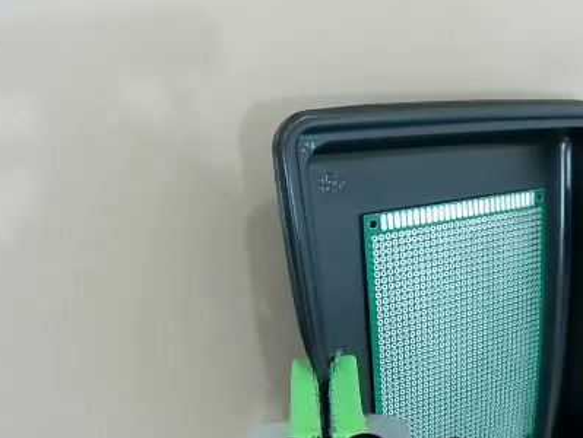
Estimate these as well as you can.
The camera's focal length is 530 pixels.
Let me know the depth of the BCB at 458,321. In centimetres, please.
about 17.4 centimetres
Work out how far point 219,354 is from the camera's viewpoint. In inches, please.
about 6.8 inches
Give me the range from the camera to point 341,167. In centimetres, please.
about 15.7 centimetres
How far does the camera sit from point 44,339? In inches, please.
about 6.2 inches
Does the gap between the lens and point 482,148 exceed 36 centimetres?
nope
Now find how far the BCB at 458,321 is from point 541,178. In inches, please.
about 2.3 inches
